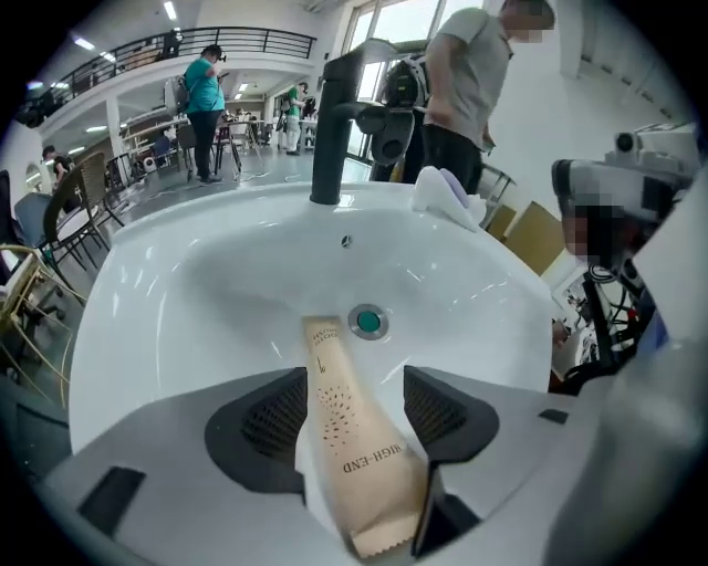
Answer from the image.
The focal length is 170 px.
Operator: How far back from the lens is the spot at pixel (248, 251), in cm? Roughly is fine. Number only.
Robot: 15
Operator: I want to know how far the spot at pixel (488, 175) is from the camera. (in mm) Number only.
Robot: 1242
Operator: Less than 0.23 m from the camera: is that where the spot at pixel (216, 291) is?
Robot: yes
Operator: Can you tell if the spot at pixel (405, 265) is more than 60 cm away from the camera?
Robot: no
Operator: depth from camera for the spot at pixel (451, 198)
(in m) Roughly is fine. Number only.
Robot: 0.26
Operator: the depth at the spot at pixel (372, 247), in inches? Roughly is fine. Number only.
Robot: 10
